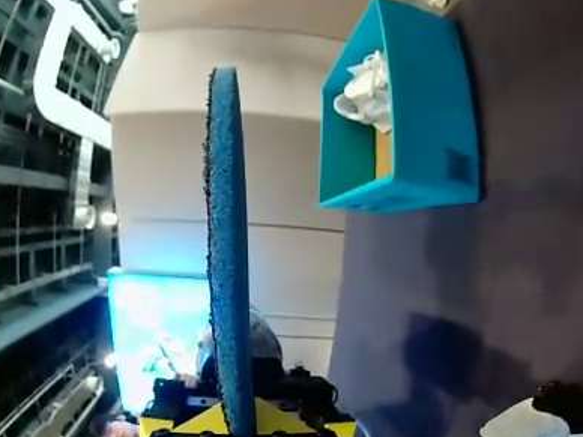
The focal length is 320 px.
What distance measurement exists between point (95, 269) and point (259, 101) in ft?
17.813

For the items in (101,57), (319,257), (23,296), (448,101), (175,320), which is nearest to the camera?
(448,101)

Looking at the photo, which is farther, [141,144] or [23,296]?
[23,296]

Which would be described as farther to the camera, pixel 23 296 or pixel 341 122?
pixel 23 296

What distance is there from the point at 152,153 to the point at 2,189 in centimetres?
385.5

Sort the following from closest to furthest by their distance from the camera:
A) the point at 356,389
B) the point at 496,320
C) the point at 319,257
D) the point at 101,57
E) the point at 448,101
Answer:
the point at 496,320, the point at 448,101, the point at 356,389, the point at 319,257, the point at 101,57

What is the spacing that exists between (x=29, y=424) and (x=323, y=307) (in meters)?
4.797

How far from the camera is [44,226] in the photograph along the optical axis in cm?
431.5

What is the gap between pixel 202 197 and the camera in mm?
1845

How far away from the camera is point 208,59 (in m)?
1.702

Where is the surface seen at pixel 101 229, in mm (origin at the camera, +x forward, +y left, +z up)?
(5450, 3712, -68)

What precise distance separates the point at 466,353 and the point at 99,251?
6.432 metres

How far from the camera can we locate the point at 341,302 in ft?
2.982

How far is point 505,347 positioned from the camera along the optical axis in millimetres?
287

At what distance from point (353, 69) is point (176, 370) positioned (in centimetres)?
182.9

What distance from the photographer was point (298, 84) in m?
1.720

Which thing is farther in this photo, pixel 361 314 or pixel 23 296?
pixel 23 296

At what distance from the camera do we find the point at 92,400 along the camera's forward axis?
4350 mm

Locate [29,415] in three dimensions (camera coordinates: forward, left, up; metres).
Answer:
(2.815, 3.928, -2.788)

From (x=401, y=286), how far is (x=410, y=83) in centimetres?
37.0

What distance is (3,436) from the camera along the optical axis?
213.7 centimetres

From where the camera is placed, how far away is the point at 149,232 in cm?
187.6

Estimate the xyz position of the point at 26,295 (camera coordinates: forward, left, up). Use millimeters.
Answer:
(3756, 4347, -1046)
